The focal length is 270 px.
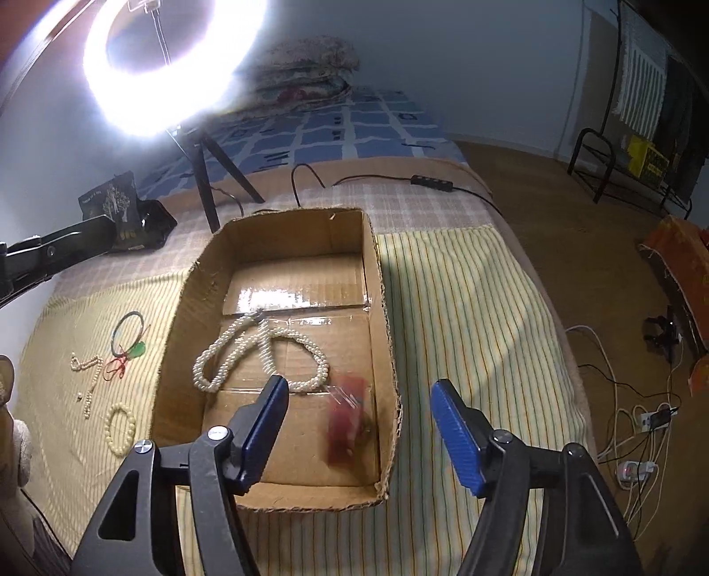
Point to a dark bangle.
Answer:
[128, 330]

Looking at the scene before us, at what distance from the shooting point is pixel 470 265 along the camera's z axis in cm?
28.8

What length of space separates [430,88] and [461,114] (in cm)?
25.7

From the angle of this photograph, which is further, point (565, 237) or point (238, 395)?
point (565, 237)

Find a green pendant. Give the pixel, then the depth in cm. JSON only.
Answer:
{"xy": [139, 348], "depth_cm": 25.5}

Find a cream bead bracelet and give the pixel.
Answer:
(119, 428)

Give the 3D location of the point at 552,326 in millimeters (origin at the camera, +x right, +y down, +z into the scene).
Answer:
(211, 20, 238)

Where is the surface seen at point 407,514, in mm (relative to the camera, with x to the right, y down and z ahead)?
(38, 154, 159)

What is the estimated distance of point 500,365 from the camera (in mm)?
220

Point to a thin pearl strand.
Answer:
(88, 404)

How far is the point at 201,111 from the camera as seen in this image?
0.26 meters

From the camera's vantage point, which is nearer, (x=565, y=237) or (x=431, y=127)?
(x=431, y=127)

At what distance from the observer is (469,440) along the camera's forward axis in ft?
0.24

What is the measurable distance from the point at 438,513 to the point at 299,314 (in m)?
0.22

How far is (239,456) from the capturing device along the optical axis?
67 millimetres

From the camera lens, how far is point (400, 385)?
22.1cm

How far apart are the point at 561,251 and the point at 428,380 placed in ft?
3.10

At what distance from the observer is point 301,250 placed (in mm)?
303

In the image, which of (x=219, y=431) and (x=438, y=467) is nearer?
(x=219, y=431)

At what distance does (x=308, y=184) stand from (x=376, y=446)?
0.41 meters

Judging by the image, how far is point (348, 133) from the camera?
2.074 feet

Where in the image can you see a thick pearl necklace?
(262, 349)

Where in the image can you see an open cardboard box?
(374, 295)
